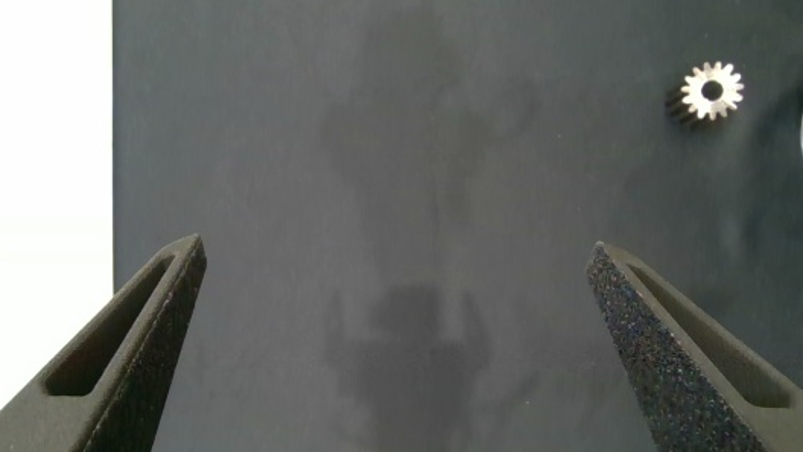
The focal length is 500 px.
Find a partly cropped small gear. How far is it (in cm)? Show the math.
Location: (706, 99)
Edge pixels: (686, 77), (728, 112)
Span in the image = √((728 − 686)² + (112 − 77)²) = 55 px
True span ≈ 3.9 cm
Distance = focal length × true span / span in the image = 500 × 3.9 / 55 = 35.5 cm
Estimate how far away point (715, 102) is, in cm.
36.0
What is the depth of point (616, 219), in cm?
39.2
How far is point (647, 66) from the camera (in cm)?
39.0
